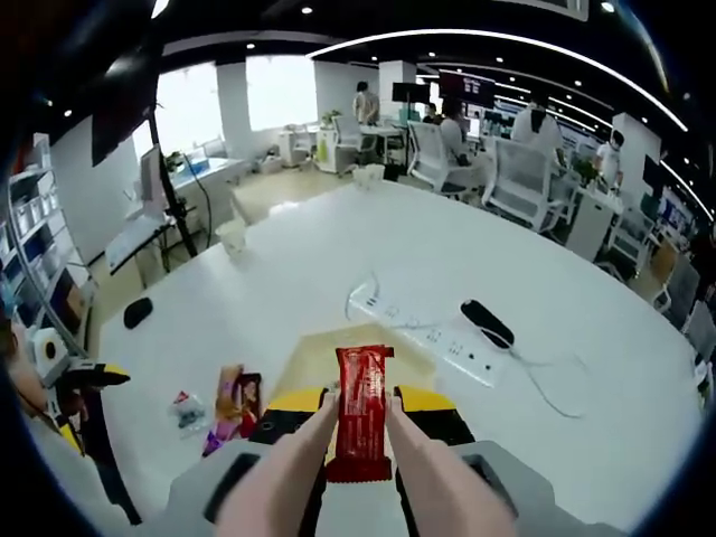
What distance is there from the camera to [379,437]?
101 mm

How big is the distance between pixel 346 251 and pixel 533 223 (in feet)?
4.534

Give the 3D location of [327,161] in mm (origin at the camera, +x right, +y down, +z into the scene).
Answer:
(-586, -1925, 3587)

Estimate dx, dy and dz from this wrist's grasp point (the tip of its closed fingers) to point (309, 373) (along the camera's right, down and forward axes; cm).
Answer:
(-8.7, 8.1, 18.3)

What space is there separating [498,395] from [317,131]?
4.178m

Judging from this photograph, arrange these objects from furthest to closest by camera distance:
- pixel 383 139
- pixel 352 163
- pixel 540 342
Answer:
pixel 352 163 → pixel 383 139 → pixel 540 342

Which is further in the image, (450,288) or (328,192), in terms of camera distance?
(328,192)

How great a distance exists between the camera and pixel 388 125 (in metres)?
3.635

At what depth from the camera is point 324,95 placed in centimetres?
426.4

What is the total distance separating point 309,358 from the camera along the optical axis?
327mm

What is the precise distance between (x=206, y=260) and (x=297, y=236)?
267mm

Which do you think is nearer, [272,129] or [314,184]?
[314,184]

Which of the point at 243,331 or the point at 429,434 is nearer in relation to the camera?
the point at 429,434

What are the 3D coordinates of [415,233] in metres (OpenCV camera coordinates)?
(0.142, -0.117, 0.614)

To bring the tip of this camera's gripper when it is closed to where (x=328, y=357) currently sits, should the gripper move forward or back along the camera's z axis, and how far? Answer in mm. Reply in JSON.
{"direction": "forward", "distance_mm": 204}

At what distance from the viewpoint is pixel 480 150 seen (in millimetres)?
1973

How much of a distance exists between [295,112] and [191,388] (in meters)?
5.491

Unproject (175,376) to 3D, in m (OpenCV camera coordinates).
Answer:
(-0.324, 0.172, 0.287)

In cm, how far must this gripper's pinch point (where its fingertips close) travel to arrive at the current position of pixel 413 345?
20.3

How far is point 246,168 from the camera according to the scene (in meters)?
4.027

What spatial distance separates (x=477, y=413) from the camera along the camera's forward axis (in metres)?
0.258

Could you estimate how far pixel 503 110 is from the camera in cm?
397.8

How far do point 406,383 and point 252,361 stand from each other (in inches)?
9.31

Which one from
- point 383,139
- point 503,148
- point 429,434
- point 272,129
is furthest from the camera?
point 272,129

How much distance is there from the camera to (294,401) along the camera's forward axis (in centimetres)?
8.8

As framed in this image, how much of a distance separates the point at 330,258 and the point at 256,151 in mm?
4766

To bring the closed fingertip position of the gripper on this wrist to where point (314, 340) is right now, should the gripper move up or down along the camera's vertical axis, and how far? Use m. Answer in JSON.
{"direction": "down", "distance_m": 0.037}
